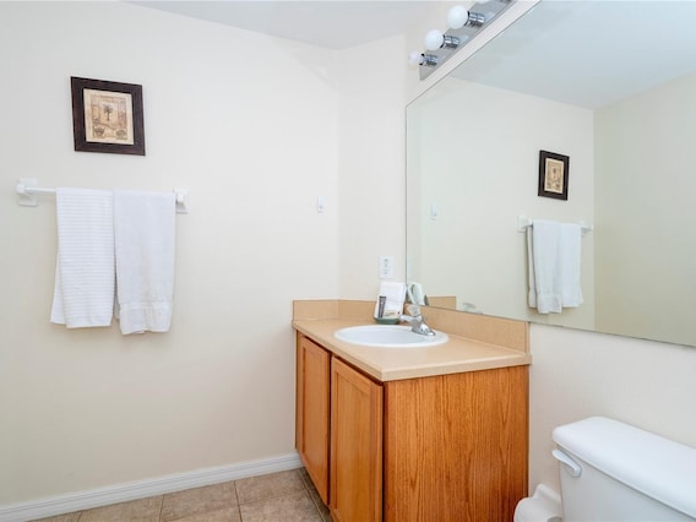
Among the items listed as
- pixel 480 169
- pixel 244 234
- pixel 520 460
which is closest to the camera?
pixel 520 460

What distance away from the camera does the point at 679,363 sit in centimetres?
82

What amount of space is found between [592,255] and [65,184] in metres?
2.07

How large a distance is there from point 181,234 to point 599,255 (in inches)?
67.6

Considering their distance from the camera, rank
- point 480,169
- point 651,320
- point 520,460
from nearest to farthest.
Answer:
point 651,320 < point 520,460 < point 480,169

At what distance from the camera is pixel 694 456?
29.4 inches

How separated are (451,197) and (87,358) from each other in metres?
1.83

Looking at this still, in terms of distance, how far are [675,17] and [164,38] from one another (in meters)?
1.98

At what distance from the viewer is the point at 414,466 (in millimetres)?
1006

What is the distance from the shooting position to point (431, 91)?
1.68 metres

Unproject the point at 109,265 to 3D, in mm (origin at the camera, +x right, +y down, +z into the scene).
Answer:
(-1054, 18, 1557)

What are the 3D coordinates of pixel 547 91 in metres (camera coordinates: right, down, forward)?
(0.68, -0.58, 1.21)

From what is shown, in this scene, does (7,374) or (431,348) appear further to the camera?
(7,374)

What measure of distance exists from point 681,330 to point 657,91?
0.59m

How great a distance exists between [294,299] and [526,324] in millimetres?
1181

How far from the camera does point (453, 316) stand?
1.53 m

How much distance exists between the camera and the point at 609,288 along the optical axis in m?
0.96

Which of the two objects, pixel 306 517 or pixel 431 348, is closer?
pixel 431 348

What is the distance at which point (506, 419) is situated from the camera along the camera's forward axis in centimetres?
115

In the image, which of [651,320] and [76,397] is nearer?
[651,320]

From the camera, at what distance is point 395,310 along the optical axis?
1.73 m

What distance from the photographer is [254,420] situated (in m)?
1.87

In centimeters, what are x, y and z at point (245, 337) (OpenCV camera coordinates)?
(-54, 40, 186)
